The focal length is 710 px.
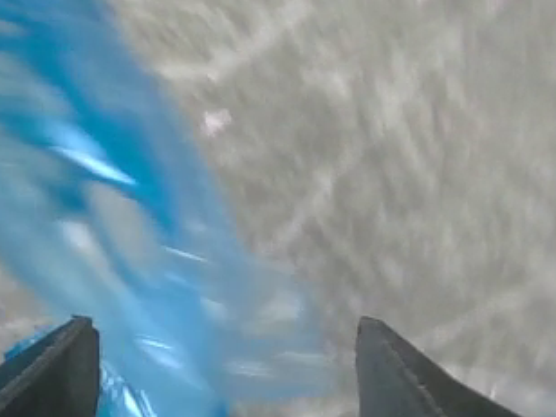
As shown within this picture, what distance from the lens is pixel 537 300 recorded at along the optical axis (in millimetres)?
486

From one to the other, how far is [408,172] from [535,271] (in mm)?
110

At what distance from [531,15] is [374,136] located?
16.8 cm

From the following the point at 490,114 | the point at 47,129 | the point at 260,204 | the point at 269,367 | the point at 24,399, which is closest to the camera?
the point at 24,399

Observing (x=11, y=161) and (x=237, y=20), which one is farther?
(x=237, y=20)

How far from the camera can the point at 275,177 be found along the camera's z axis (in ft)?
1.618

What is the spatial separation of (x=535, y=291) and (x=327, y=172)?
0.536ft

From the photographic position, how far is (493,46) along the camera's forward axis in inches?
21.65

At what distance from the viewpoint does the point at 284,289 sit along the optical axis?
46.8cm

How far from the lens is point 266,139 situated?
502 mm

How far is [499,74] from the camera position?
54.2cm

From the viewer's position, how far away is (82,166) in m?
0.205

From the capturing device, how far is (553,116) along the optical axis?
21.09 inches

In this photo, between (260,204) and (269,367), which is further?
(260,204)

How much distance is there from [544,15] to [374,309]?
275 millimetres

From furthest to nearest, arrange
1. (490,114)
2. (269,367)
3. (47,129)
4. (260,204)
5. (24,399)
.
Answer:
(490,114) > (260,204) > (269,367) > (47,129) > (24,399)

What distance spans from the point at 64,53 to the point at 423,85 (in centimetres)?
37.6

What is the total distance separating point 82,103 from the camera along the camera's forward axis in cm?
20.1

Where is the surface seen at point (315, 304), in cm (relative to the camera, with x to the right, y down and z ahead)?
(2.4, 6.3, 46.7)

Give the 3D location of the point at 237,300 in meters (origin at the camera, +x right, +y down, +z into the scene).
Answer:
(-0.027, 0.060, 0.462)

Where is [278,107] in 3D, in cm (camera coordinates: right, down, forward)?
(0.0, -7.1, 51.1)

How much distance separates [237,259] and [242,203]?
4.0cm
